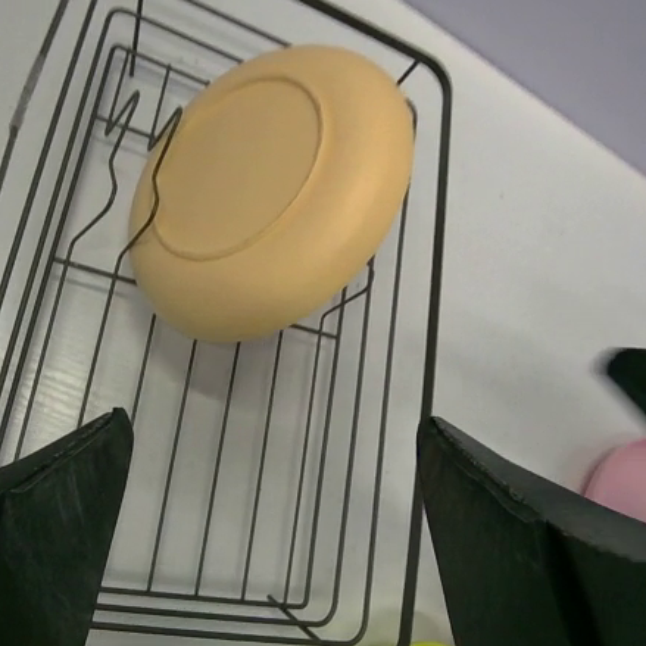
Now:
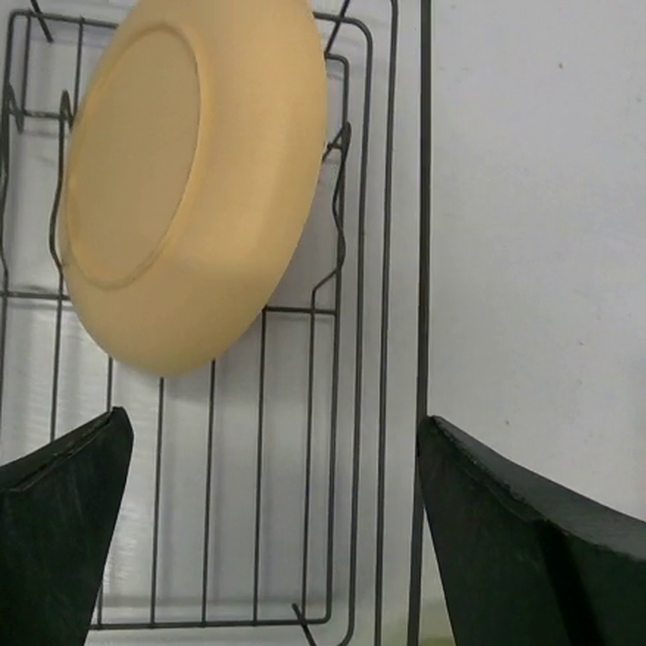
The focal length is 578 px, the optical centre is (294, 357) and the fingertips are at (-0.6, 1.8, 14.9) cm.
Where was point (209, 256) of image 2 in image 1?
[303, 249]
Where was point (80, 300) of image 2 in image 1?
[151, 270]
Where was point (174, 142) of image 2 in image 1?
[288, 158]
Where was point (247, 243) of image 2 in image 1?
[335, 247]
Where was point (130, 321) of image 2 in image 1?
[202, 289]
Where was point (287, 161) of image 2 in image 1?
[384, 188]
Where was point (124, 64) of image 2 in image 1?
[235, 98]
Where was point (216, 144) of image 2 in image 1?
[331, 166]
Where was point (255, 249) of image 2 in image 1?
[339, 252]
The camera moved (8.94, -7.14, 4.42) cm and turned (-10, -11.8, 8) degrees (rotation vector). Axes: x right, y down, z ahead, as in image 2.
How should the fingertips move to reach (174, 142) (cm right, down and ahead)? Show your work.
Same point in image 1: (288, 158)
Lens distortion: small
With the camera's turn undone = (288, 158) rotated by (10, 11.8, -8) degrees = (375, 27)
Disparity in x = 375 - 174 = 201 px
Pixels from centre = 375 - 294 = 81 px
Depth = (focal length · move right - pixels from centre · move ahead) / disparity = (578 · 8.94 - 81 · 4.42) / 201 = (5167.32 - 358.02) / 201 = 4809.3 / 201 = 23.9 cm
Right of the camera = (x - centre x) · depth / focal length = (174 - 294) · 23.9 / 578 = -5.0 cm
Down from the camera = (y - centre y) · depth / focal length = (142 - 357) · 23.9 / 578 = -8.9 cm
From the fingertips = (right, down, depth) - fingertips = (-5.0, -8.9, 23.9) - (-0.6, 1.8, 14.9) = (-4.4, -10.7, 9.0) cm
Between the fingers? no
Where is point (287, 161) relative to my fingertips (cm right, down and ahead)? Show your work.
Same point in image 1: (384, 188)
Lens distortion: small
With the camera's turn undone = (384, 188) rotated by (10, 11.8, -8) degrees = (488, 37)
Disparity in x = 488 - 287 = 201 px
Pixels from centre = 488 - 294 = 194 px
Depth = (focal length · move right - pixels from centre · move ahead) / disparity = (578 · 8.94 - 194 · 4.42) / 201 = (5167.32 - 857.48) / 201 = 4309.84 / 201 = 21.4 cm
Right of the camera = (x - centre x) · depth / focal length = (287 - 294) · 21.4 / 578 = -0.3 cm
Down from the camera = (y - centre y) · depth / focal length = (161 - 357) · 21.4 / 578 = -7.3 cm
From the fingertips = (right, down, depth) - fingertips = (-0.3, -7.3, 21.4) - (-0.6, 1.8, 14.9) = (0.3, -9.1, 6.5) cm
Between the fingers? no
